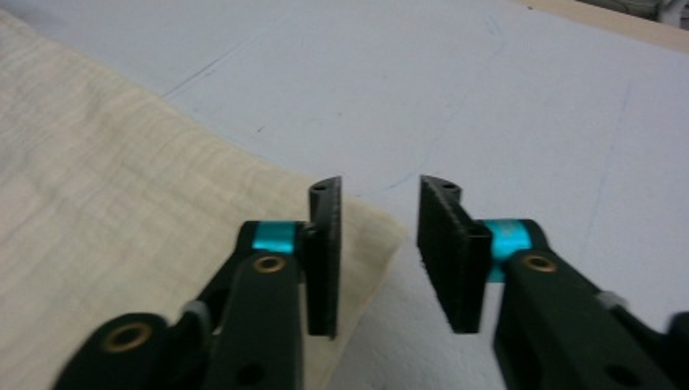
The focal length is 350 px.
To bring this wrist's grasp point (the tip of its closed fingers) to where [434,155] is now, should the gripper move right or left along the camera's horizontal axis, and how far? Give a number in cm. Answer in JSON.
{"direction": "right", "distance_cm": 3.3}

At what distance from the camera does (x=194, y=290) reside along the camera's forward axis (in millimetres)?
127

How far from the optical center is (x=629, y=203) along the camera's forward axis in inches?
5.81

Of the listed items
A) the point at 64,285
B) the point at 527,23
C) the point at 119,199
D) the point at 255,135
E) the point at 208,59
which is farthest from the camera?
the point at 527,23

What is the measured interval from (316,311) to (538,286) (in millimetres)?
44

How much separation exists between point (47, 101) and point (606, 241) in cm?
27.2

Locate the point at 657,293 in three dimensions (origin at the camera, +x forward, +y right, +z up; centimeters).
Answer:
(12.6, 11.2, -3.5)

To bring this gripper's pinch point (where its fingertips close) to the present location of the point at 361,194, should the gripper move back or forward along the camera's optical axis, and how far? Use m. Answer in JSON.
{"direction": "forward", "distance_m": 0.038}

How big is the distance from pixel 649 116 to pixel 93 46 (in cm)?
31.4

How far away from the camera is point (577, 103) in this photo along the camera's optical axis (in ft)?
0.60

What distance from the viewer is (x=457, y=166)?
0.521ft

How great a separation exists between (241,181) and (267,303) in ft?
0.34

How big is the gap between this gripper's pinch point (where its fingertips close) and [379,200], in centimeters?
3.7

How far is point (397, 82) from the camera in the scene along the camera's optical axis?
193 millimetres

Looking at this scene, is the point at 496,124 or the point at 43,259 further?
the point at 496,124

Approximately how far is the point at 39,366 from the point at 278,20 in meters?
0.21

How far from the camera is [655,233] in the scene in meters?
0.14

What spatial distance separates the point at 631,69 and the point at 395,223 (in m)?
0.18

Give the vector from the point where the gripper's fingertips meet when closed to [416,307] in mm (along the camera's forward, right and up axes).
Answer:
(11, 16, -33)

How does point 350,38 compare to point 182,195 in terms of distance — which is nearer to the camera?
point 182,195

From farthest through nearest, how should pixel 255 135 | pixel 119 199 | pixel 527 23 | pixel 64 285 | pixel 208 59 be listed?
pixel 527 23, pixel 208 59, pixel 255 135, pixel 119 199, pixel 64 285

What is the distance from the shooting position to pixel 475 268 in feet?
0.24

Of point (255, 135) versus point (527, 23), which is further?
point (527, 23)

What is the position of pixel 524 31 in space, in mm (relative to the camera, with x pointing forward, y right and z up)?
(221, 113, 103)

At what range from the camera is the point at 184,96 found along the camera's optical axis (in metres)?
0.19

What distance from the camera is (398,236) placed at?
0.410 feet

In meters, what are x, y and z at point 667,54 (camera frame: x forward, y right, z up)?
(0.207, 0.190, 0.082)
